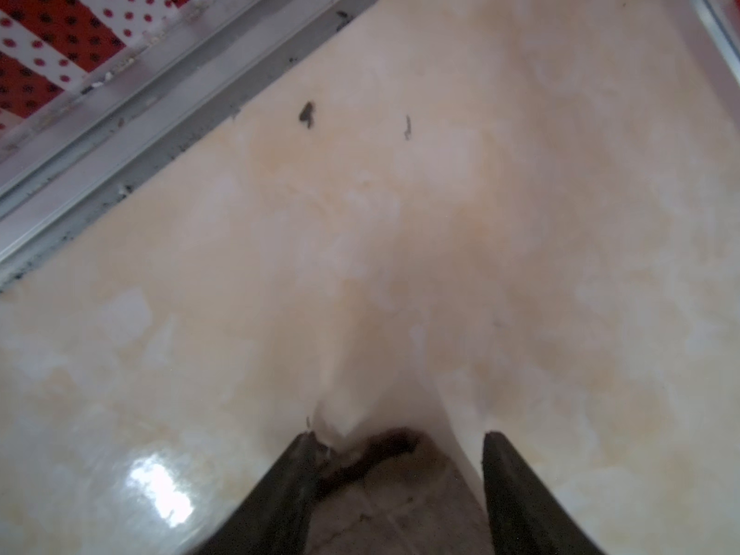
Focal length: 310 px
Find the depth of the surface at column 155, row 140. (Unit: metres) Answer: 0.119 m
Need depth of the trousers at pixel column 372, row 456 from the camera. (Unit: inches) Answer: 4.0 in
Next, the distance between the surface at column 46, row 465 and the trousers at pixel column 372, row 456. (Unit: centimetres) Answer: 9.5 cm
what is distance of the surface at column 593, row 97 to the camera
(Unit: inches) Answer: 4.1 in
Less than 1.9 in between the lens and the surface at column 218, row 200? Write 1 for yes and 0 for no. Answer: 0
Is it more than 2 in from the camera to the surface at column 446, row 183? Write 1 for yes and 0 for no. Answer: 1
